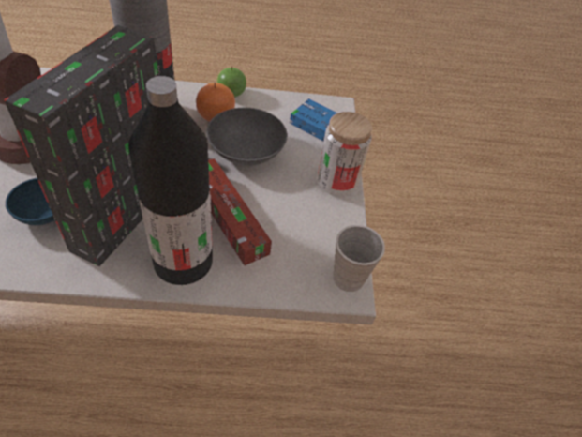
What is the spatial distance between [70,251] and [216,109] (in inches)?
14.14

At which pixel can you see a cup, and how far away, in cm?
(358, 250), 72.5 cm

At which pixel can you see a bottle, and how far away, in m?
(172, 186), 0.545 m

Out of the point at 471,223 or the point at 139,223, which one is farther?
the point at 471,223

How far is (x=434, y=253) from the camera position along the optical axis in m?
1.65

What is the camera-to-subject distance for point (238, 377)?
4.296 ft

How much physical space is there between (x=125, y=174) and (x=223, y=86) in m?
0.31

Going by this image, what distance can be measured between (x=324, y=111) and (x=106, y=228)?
48.0 cm

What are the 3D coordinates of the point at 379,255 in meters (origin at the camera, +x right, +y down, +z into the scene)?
(0.124, 0.052, 0.681)

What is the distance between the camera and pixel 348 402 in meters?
1.29

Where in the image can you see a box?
(236, 218)

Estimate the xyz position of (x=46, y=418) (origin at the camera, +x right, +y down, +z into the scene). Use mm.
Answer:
(-602, 492, 1197)

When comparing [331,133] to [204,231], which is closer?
[204,231]

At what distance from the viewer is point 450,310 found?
4.951ft

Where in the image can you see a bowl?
[29,203]

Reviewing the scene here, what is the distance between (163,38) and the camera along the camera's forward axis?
31.31 inches

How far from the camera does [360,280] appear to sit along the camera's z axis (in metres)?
0.69

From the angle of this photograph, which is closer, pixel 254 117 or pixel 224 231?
pixel 224 231

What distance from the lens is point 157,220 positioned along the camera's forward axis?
0.59m

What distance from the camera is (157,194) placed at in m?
0.56

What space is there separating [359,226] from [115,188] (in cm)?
34.3
